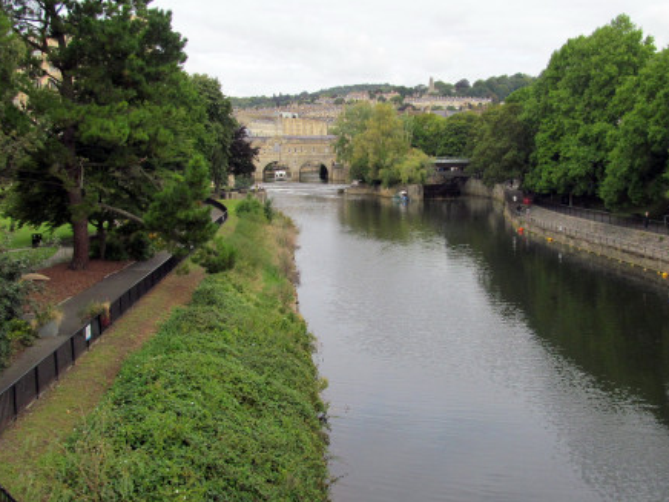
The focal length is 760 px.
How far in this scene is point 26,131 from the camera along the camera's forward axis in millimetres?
21889

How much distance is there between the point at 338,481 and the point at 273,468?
2.71 m

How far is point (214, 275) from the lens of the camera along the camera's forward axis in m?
26.9

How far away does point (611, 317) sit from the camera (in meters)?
29.7

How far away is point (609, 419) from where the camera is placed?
19.2 m

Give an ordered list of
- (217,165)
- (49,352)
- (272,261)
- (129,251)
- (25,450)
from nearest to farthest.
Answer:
(25,450)
(49,352)
(129,251)
(272,261)
(217,165)

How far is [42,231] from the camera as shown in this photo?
37194 millimetres

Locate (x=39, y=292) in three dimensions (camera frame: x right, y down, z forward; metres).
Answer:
(-8.34, 1.17, 21.95)

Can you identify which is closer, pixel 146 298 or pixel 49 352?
pixel 49 352

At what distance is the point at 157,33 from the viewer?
24616 mm

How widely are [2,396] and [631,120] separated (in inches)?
1469

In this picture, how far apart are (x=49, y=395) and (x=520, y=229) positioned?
4609 centimetres

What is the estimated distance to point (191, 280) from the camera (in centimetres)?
2840

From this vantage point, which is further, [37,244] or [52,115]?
[37,244]

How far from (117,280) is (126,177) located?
3.67 m

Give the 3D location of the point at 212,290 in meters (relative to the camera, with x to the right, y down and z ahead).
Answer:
(-3.67, 1.20, 23.24)

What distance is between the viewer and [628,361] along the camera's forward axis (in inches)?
941

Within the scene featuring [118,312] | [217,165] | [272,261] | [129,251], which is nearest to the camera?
[118,312]

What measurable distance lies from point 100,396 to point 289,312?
36.8 ft

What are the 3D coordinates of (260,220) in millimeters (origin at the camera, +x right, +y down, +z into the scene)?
(-4719, -1958, 48776)

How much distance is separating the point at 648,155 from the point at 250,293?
26483 millimetres

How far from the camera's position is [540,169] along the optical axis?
2308 inches

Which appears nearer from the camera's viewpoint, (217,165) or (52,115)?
(52,115)
